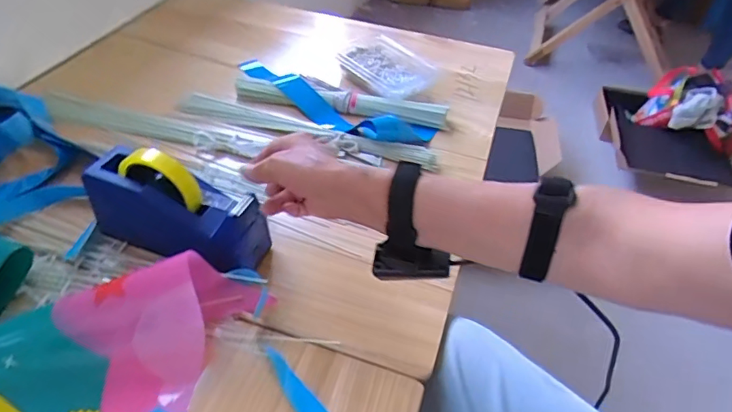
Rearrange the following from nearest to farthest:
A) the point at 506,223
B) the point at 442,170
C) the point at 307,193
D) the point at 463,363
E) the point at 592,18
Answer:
the point at 506,223 → the point at 307,193 → the point at 463,363 → the point at 442,170 → the point at 592,18

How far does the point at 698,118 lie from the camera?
1.389 m

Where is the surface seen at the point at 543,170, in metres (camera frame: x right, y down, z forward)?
(0.499, -0.100, 1.403)

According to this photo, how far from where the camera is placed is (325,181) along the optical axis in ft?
1.422

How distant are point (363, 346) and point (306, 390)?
0.075 meters

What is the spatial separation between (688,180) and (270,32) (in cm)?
117.3

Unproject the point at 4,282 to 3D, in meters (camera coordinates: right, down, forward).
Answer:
(-0.379, 0.080, 0.522)

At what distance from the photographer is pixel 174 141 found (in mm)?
754

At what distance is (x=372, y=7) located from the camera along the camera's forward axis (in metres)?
2.449

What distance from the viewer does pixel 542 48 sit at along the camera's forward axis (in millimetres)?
1930

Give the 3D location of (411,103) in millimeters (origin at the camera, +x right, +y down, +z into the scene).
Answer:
(75, -169, 822)

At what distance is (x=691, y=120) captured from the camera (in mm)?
1395

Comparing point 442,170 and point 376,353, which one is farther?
point 442,170

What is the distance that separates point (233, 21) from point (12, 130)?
0.510 m

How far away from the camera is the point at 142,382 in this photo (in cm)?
48.0

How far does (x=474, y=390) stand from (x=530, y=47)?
201.0 cm

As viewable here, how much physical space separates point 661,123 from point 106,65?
1.508 metres

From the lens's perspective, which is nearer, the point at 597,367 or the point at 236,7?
the point at 597,367

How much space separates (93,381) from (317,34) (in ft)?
2.579

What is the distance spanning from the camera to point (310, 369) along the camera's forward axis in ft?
1.685

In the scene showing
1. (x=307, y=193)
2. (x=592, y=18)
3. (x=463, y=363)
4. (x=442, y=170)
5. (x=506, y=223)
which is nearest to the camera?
(x=506, y=223)

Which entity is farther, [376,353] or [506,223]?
[376,353]

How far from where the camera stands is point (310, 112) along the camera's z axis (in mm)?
837
